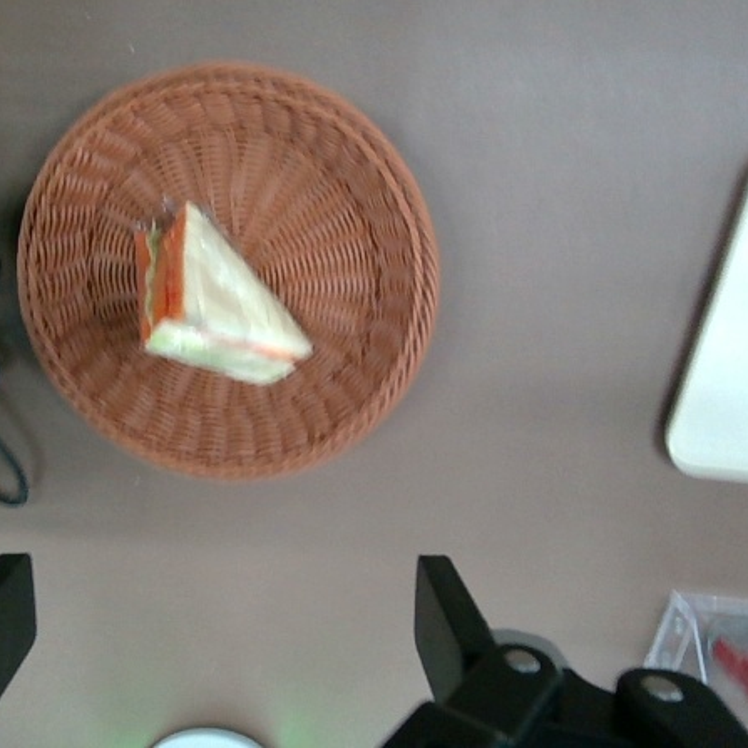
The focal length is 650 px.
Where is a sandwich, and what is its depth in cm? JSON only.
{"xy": [216, 298], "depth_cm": 40.5}
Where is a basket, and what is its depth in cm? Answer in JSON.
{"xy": [357, 161], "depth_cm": 42.9}
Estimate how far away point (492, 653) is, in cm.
10.6
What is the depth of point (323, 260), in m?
0.477
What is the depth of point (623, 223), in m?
0.482
